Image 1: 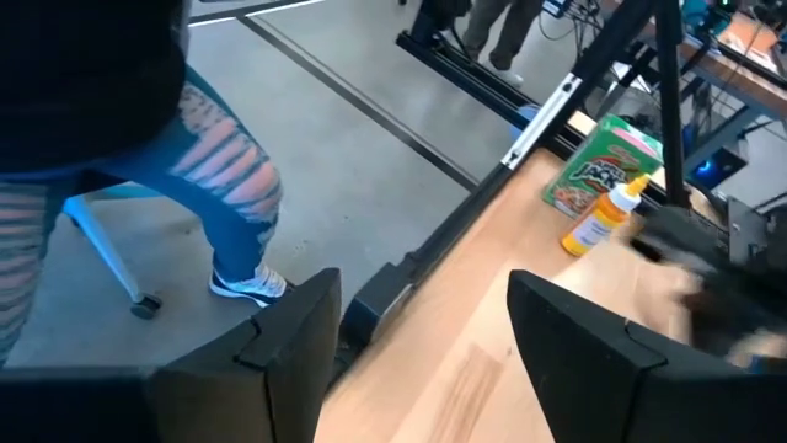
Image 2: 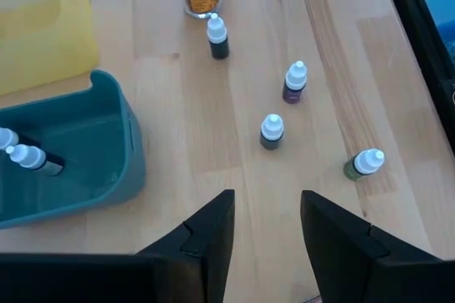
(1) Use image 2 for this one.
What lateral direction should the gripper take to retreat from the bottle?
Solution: right
